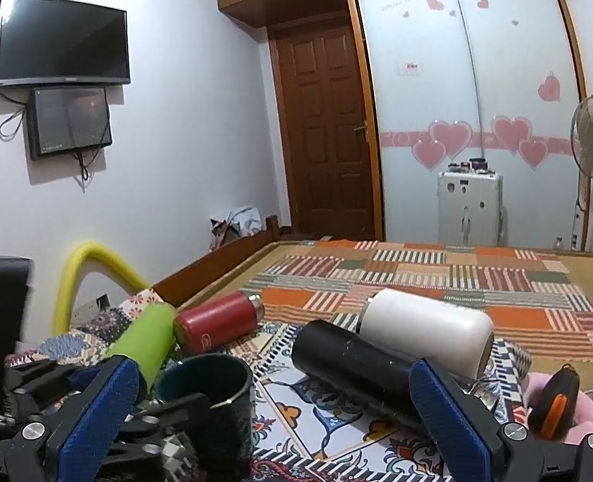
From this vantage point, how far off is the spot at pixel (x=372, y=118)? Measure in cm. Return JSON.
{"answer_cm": 208.5}
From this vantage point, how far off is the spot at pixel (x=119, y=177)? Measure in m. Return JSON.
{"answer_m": 1.477}
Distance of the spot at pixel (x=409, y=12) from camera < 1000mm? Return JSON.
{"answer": false}
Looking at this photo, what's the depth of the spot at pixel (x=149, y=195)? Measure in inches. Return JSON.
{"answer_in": 66.1}
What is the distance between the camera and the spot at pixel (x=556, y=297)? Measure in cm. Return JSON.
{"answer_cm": 79.1}
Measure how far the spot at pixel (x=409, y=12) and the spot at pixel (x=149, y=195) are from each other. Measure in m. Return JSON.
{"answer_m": 2.020}
